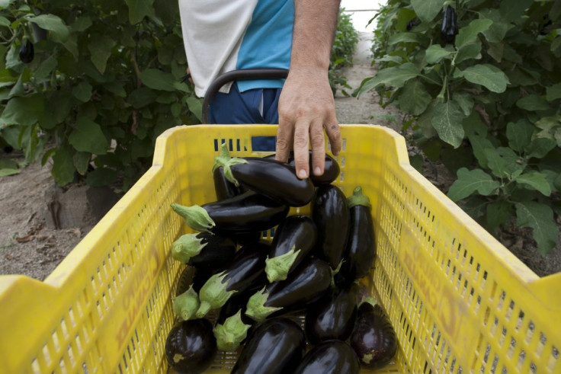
Input: In this picture, how far from the camera is the eggplant located at (x=234, y=214)?
Output: 101.7 cm.
Input: How far should the jaws open to grab the green eggplant calyx located at (x=213, y=294)?
Output: 4.5 cm.
Input: The length of the eggplant located at (x=234, y=214) is what?
Output: 18.7 cm.
